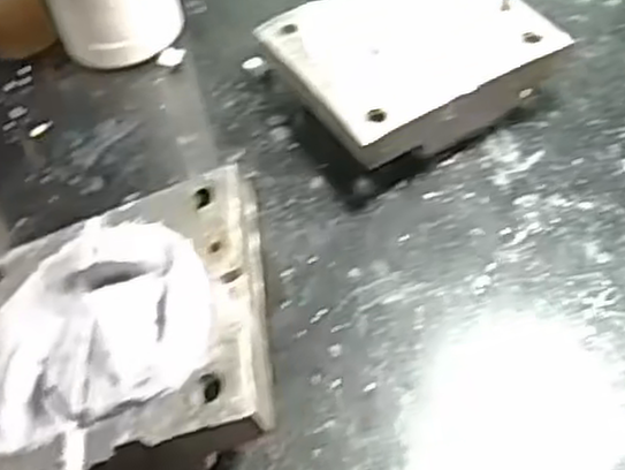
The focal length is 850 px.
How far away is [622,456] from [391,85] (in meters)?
0.202

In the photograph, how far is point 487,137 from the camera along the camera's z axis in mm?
440

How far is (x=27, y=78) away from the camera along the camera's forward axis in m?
0.518

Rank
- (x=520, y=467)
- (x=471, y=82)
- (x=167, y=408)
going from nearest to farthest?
(x=167, y=408) → (x=520, y=467) → (x=471, y=82)

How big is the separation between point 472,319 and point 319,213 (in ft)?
0.315

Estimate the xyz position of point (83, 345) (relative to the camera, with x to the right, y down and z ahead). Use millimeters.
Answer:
(-82, 39, 319)

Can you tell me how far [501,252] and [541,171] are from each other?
0.058 metres

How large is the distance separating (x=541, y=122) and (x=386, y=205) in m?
0.100

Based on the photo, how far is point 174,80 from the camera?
0.501 meters

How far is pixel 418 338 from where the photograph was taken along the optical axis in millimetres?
370

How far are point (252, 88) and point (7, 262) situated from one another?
0.583ft

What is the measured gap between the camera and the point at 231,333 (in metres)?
0.301

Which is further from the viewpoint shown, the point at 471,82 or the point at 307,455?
the point at 471,82

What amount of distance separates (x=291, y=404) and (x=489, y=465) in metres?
0.084

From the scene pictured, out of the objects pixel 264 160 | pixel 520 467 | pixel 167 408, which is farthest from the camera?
pixel 264 160

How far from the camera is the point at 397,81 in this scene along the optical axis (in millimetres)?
420

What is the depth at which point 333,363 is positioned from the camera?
36.8 centimetres

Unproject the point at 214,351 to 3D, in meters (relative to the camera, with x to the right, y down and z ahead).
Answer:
(-0.033, 0.040, 0.298)

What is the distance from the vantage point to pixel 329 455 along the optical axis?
13.45 inches

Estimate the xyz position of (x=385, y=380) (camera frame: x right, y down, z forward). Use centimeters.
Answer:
(3.1, 6.1, 35.9)

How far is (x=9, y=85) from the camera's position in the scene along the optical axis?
0.514 m

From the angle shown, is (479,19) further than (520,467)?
Yes
